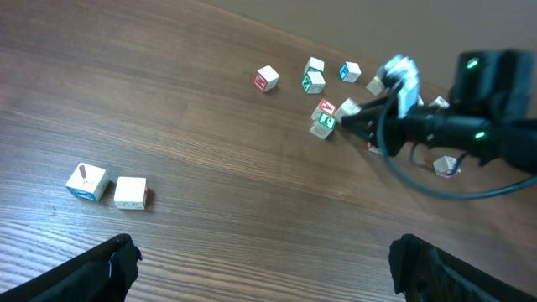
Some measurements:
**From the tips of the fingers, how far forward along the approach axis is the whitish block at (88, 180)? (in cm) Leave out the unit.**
18.5

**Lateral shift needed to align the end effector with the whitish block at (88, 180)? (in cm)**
left: 20.1

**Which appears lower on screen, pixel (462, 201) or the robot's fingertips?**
the robot's fingertips

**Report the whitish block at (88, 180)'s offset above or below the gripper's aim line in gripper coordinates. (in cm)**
down: 9.0

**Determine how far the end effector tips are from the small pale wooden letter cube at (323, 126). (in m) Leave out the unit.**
0.382

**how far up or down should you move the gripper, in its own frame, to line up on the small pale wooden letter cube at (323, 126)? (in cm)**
down: 9.1

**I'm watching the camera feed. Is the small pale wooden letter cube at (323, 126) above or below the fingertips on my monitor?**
above

